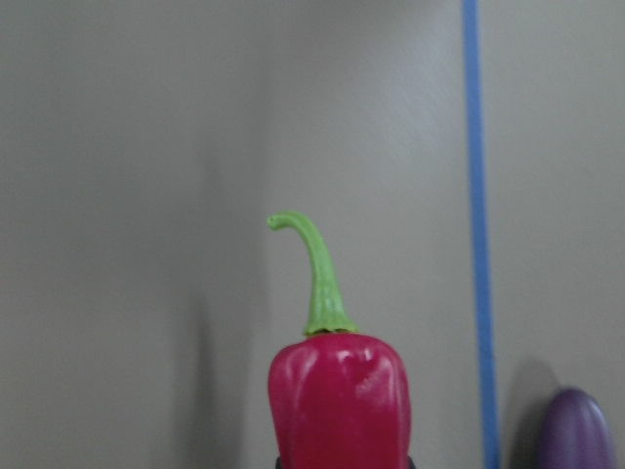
**Tell me how far into the scene point (186, 121) sits, measured from the camera. Use centimeters.**
24.4cm

**Tell me how far into the scene point (47, 266) sits, measured from the camera. Use centimeters.**
22.7cm

**Tell me how far into the scene point (568, 204) sits, measured from the camera. Use centimeters.**
27.1cm

**Tell me how far into the scene point (111, 59) sits, measured from the camera. Use centimeters.**
24.2cm

**Tell me how far into the scene point (190, 225) sits, measured from the camera. Use centimeters.**
23.9cm

**Tell me how far into the scene point (154, 316) sits, measured from the camera. Use centimeters.**
23.1cm

**Please tell me the depth of point (17, 205) as seen from the camera. Use centimeters.**
22.8cm

**Give me the direct distance from point (568, 204) to point (186, 121). Use centimeters.**
22.7cm

